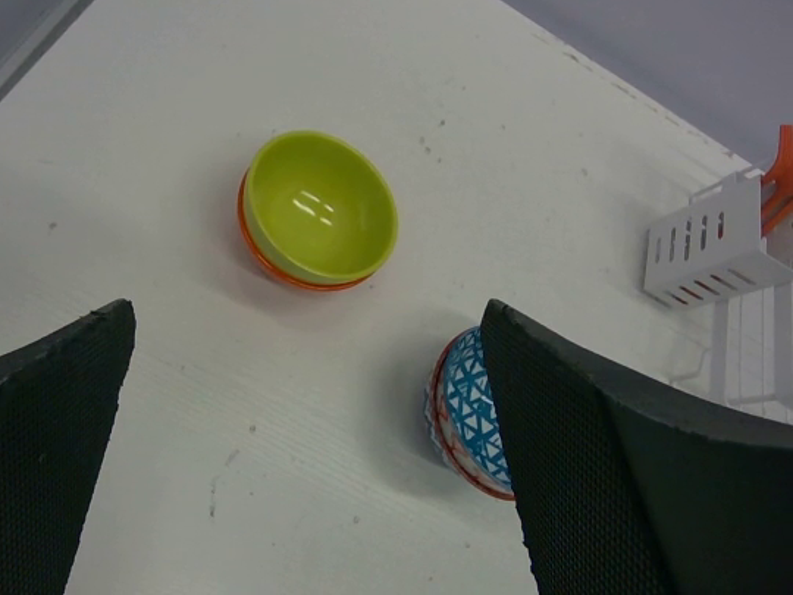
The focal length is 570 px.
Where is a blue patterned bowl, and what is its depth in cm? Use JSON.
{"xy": [467, 412], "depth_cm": 34.5}
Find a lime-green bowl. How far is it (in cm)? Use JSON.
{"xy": [320, 204], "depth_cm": 42.7}
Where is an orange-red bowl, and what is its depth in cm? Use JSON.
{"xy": [307, 285], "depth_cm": 37.6}
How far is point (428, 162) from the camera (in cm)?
51.4
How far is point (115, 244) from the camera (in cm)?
39.5
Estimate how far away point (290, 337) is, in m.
0.412
